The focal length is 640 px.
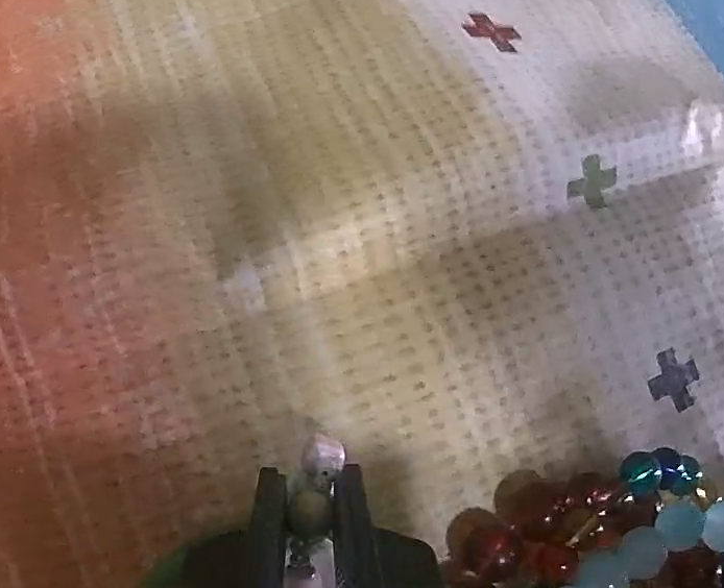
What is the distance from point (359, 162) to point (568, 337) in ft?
0.220

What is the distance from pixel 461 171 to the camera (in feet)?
0.524

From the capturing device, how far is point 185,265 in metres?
0.145

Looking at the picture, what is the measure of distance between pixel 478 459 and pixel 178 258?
83 millimetres

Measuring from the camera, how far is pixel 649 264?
0.159m

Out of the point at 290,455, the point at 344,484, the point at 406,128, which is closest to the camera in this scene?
the point at 344,484

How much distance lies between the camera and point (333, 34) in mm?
175

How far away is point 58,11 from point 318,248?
4.67 inches

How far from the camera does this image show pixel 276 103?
0.165m

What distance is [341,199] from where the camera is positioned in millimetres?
154

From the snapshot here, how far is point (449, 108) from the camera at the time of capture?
16.7 cm

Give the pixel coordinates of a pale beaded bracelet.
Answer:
(322, 455)

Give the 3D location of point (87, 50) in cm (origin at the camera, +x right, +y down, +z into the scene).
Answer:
(-8.0, -7.4, 16.9)

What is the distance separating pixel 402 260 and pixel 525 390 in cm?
4.2

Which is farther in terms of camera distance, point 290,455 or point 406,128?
point 406,128

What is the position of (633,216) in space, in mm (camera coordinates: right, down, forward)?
(74, -22, 163)

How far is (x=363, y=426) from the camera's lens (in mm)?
139

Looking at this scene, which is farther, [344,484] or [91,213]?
[91,213]
